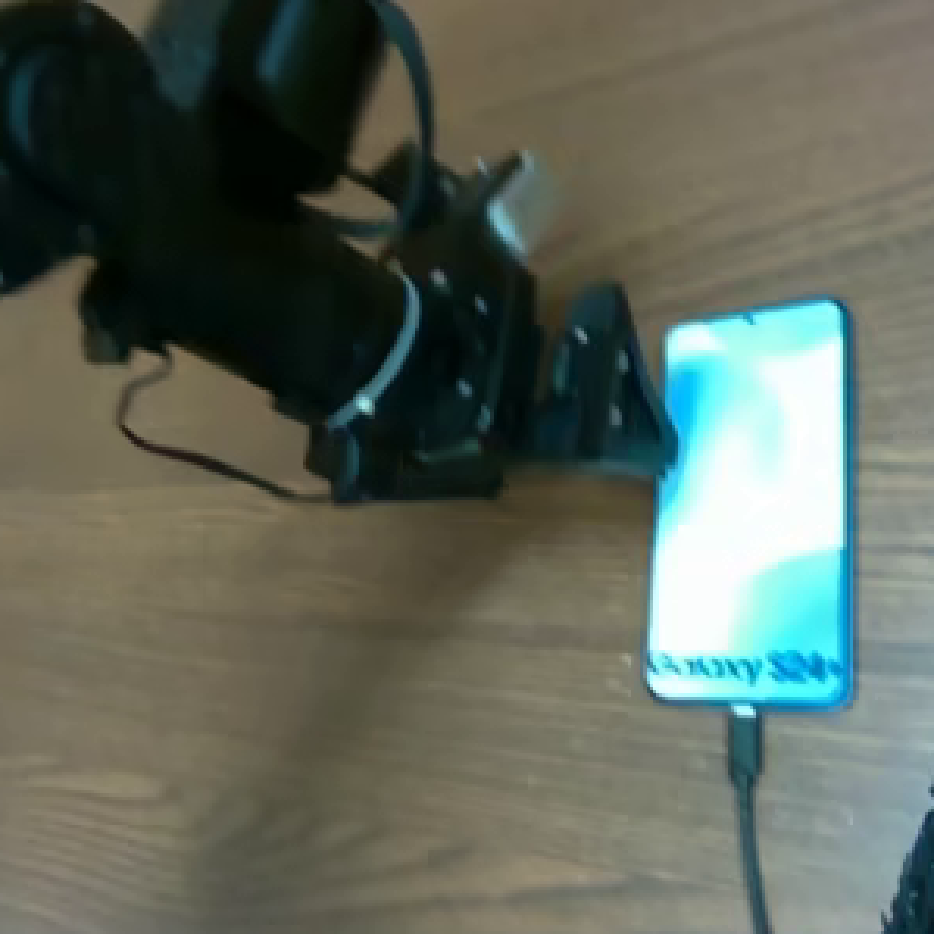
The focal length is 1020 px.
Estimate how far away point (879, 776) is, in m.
0.34
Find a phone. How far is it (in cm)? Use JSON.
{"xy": [751, 551], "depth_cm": 38.1}
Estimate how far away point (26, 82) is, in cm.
23.2
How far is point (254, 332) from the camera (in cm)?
30.6
